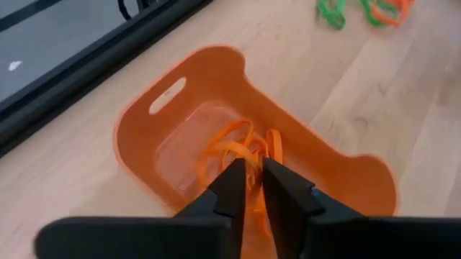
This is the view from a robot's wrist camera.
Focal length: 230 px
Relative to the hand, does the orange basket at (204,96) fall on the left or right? Left.
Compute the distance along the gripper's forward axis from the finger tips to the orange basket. 0.087 metres.
